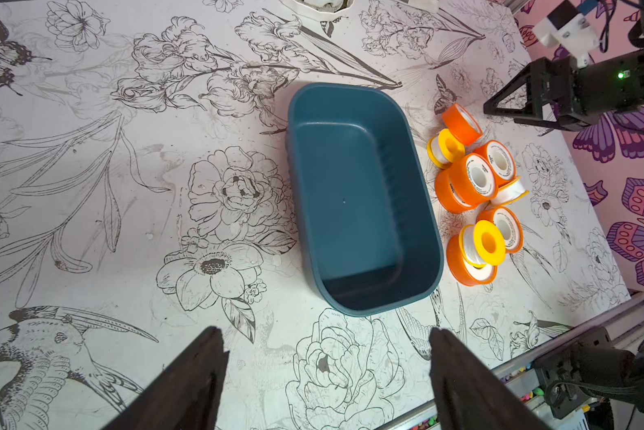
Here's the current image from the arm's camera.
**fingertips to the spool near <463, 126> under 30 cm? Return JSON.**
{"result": false}

